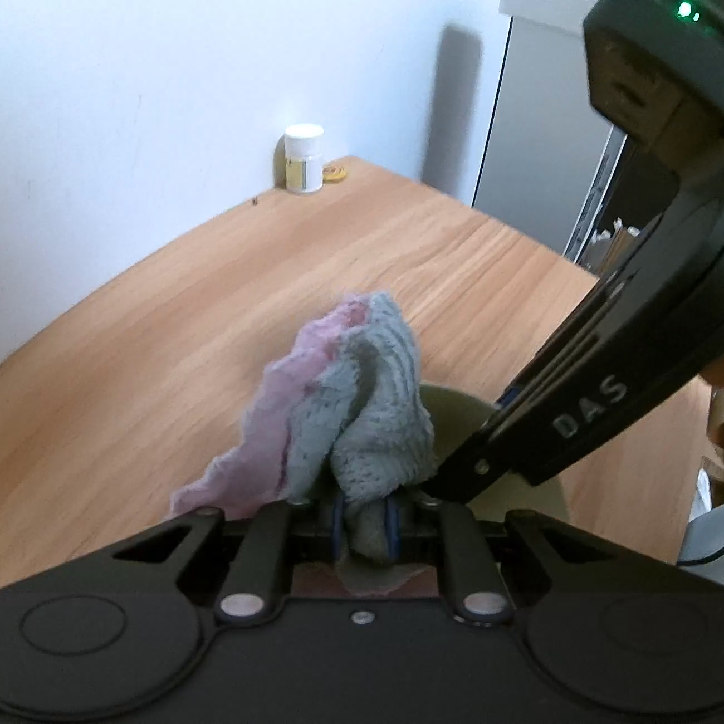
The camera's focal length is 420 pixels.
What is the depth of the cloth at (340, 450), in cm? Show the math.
True size ≈ 4.6 cm
Opposite edges: (258, 390), (394, 490)
Size in pixels = √((394 − 258)² + (490 − 390)²) = 169 px
Depth = focal length × true size / size in pixels = 420 × 4.6 / 169 = 11.4 cm
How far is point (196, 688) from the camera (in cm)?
3.9
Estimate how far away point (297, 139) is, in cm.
36.3
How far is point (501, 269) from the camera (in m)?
0.365
